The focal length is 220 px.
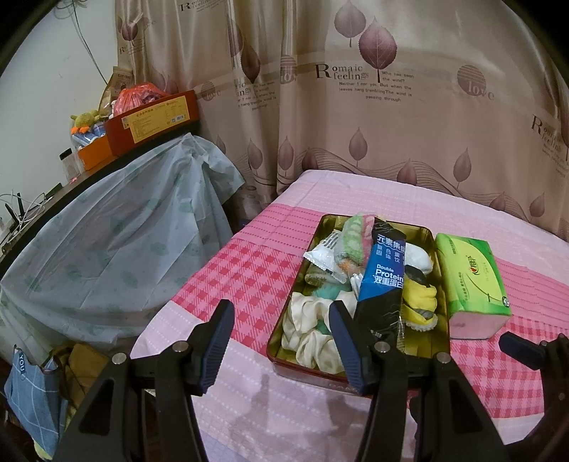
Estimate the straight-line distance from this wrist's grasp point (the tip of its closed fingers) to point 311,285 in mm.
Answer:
140

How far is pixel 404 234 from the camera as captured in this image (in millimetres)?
236

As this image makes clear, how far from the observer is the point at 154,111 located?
1.703 ft

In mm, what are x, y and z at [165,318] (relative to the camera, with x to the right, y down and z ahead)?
(-167, 110, 272)

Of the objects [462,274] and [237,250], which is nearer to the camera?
[462,274]

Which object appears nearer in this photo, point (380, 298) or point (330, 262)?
point (380, 298)

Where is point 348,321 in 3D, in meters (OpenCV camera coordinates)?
(0.032, 0.037, 0.094)

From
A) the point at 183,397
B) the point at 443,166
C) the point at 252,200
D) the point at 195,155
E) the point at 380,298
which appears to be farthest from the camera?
the point at 252,200

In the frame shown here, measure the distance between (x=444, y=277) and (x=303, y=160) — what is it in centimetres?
52.7

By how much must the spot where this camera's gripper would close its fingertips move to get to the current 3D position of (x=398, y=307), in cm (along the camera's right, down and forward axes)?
(10.2, 2.1, 3.2)

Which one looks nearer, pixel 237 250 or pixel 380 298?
pixel 380 298

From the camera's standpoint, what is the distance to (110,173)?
1.558 feet

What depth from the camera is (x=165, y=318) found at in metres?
0.27

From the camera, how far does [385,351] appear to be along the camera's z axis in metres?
0.07

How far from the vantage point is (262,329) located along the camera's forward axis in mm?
248

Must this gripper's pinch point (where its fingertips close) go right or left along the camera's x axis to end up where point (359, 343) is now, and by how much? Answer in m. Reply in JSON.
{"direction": "right", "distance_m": 0.032}

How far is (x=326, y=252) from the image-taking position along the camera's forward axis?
0.26 m

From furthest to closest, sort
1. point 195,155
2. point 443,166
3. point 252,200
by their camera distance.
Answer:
point 252,200, point 195,155, point 443,166

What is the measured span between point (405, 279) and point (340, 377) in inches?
5.34

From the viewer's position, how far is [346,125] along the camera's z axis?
1.600 feet

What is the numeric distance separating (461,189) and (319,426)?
58.6 centimetres

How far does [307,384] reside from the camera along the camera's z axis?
0.19 metres

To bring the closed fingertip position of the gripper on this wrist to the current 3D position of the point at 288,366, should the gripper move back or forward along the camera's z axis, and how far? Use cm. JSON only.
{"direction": "forward", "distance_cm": 4.2}

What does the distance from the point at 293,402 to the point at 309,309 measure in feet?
0.33

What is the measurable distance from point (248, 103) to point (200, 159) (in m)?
0.31

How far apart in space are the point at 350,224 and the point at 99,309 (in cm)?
71.5

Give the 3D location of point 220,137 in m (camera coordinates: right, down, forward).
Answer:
(-0.221, -0.388, 0.719)
